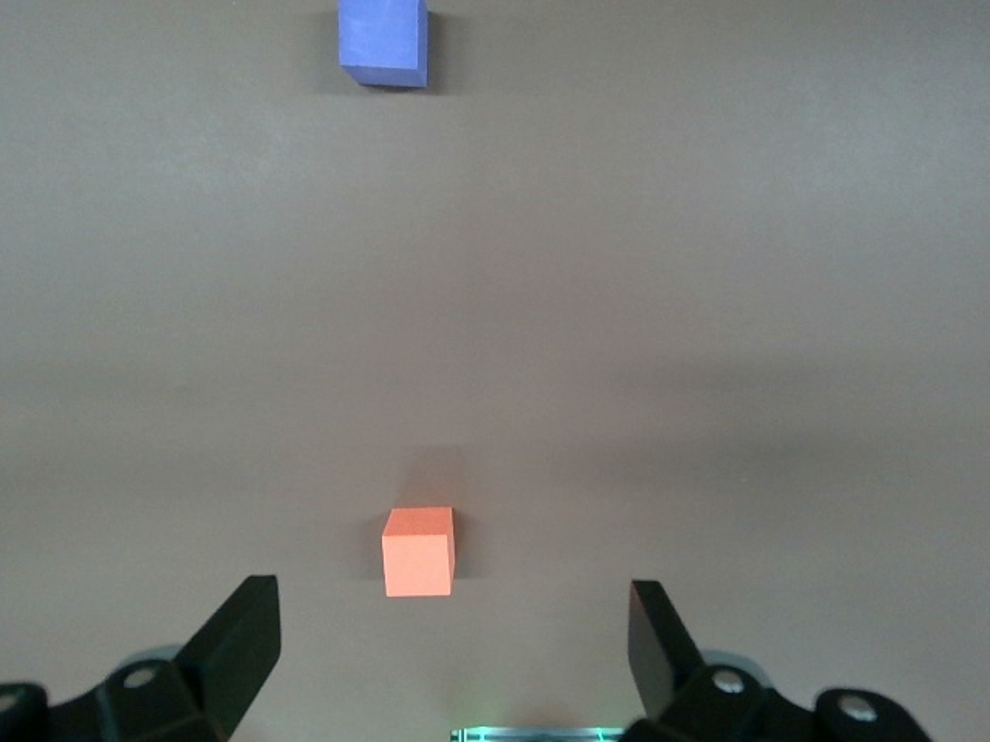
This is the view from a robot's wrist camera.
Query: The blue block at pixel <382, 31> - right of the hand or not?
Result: No
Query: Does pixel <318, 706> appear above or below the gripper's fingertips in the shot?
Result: Below
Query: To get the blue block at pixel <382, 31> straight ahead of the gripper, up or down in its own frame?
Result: up
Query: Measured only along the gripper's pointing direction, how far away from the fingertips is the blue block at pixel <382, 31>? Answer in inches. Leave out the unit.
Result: 12.3
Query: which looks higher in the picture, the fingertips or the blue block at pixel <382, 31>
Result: The blue block at pixel <382, 31>
